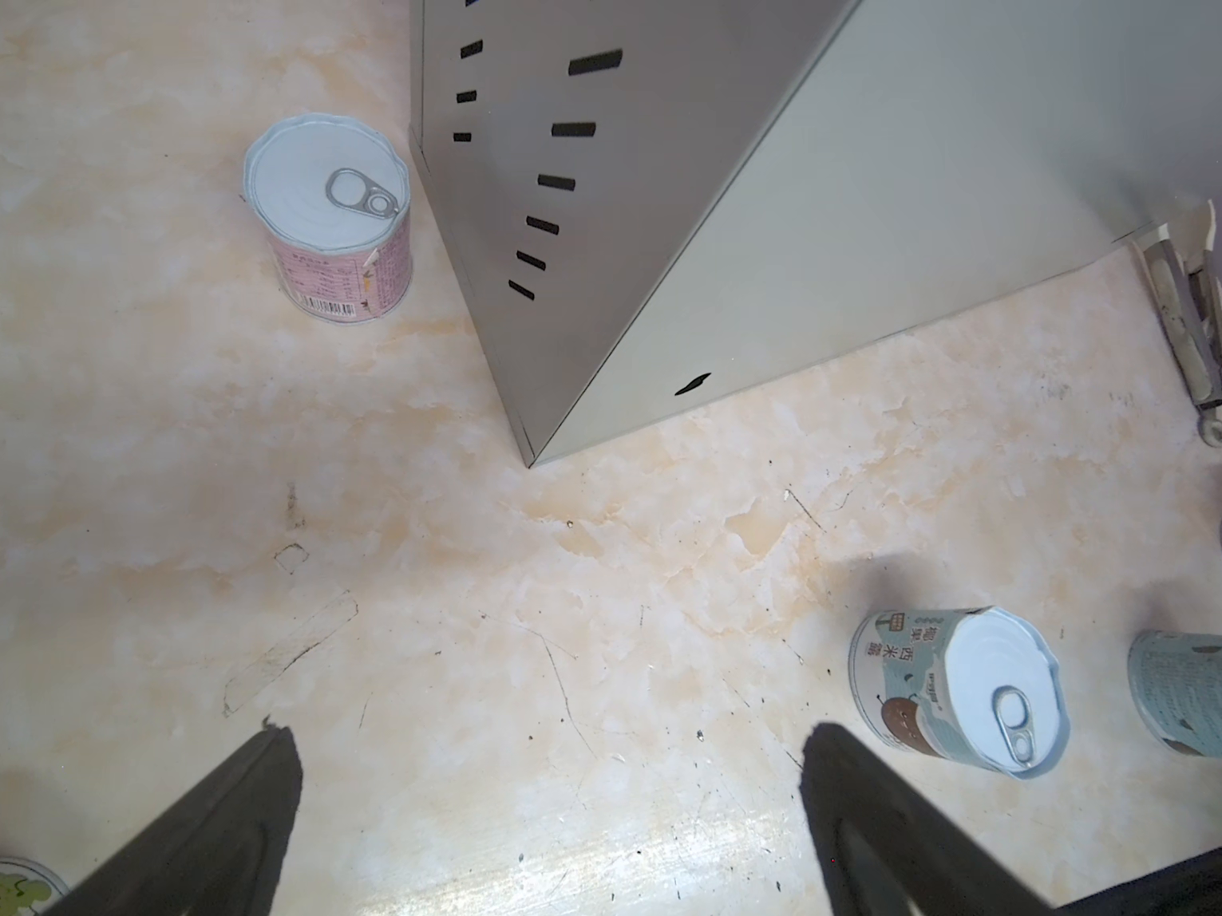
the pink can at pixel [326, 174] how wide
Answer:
0.069m
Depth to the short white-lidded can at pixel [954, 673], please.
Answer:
0.261m
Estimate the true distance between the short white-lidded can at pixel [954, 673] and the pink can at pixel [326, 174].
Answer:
0.377m
